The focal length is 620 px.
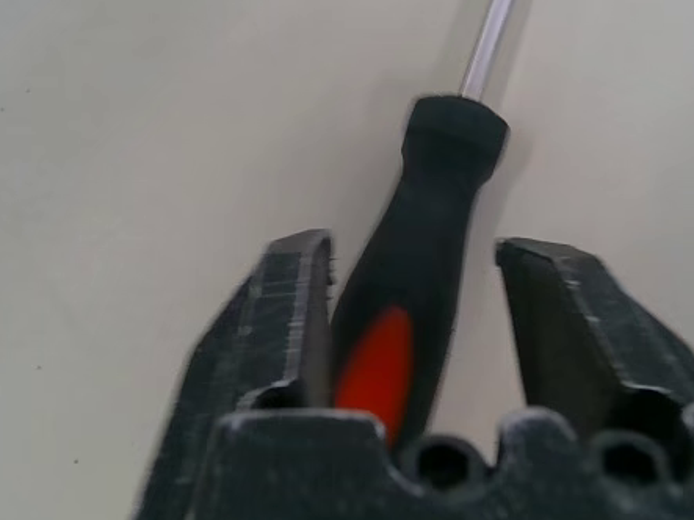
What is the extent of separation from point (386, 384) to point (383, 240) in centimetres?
2.9

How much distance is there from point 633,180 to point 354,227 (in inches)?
2.53

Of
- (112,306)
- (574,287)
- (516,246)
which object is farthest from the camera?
(112,306)

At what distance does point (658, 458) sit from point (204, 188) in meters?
0.106

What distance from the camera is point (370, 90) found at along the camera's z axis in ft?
0.468

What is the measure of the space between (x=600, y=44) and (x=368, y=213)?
7.0 centimetres

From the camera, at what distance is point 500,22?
0.475 ft

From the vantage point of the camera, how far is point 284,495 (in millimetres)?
55

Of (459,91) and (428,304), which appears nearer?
(428,304)

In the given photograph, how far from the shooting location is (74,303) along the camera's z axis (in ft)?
0.442

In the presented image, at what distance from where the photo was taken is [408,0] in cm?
14.6

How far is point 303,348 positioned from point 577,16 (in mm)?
119

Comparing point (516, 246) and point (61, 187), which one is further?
point (61, 187)

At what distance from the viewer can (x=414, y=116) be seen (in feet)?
0.414

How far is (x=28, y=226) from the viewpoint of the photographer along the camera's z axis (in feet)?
0.452

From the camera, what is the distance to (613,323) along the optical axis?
71 millimetres

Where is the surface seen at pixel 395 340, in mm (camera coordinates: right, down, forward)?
(9, 14, 114)

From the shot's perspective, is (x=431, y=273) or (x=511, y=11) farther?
(x=511, y=11)

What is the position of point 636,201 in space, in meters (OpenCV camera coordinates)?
(0.066, -0.013, 0.137)

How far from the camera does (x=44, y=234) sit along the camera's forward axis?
0.137 metres

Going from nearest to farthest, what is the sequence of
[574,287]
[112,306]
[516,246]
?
[574,287] → [516,246] → [112,306]

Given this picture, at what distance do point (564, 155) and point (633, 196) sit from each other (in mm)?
18

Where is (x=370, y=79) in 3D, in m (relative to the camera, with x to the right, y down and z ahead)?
(0.006, -0.042, 0.143)
